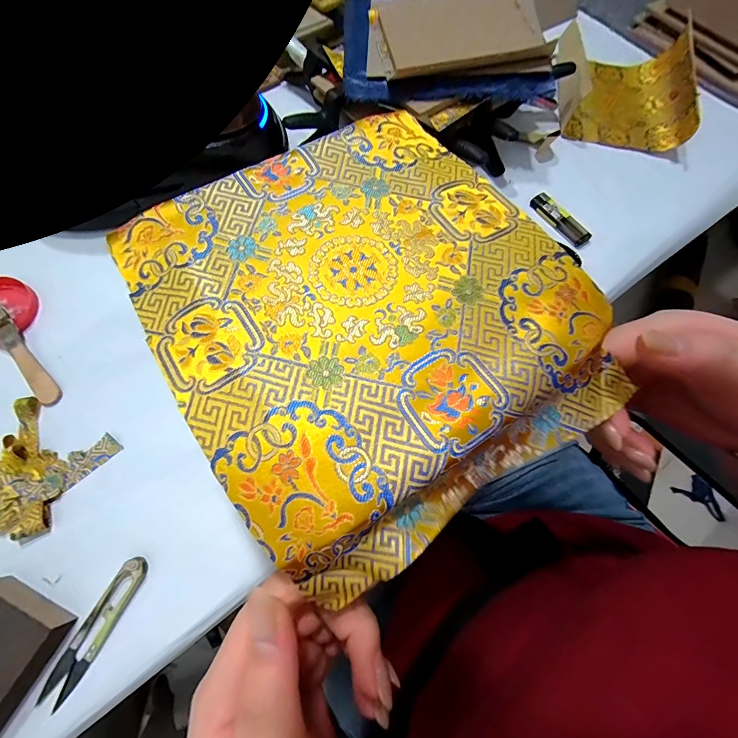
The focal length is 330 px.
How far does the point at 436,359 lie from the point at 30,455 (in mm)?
367

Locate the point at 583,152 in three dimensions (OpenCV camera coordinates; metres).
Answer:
(0.288, -0.291, 0.447)

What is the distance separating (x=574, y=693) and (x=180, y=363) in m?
0.256

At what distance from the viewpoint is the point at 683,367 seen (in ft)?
0.466

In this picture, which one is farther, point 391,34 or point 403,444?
point 391,34

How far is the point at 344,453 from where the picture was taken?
0.130 meters

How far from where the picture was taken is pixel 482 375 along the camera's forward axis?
0.473 ft

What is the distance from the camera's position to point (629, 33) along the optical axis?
21.61 inches

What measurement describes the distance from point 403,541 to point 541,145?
53.0cm

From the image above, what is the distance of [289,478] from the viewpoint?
0.416 feet

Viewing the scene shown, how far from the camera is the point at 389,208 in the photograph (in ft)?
0.576

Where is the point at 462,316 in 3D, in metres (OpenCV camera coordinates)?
(0.043, -0.024, 0.154)

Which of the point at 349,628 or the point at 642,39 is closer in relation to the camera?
the point at 349,628

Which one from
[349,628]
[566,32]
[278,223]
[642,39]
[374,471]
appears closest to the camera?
[374,471]

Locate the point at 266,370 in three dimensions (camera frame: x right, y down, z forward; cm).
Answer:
(-4.3, 0.1, 14.1)

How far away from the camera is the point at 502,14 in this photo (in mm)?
404

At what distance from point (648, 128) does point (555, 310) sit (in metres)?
0.524

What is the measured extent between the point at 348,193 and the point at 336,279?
5.5cm

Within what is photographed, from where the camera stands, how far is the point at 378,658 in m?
0.145

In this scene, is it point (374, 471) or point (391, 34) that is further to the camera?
point (391, 34)

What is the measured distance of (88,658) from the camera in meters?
0.246

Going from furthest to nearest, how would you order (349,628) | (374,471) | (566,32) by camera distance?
(566,32) → (349,628) → (374,471)

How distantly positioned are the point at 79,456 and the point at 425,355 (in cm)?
33.2
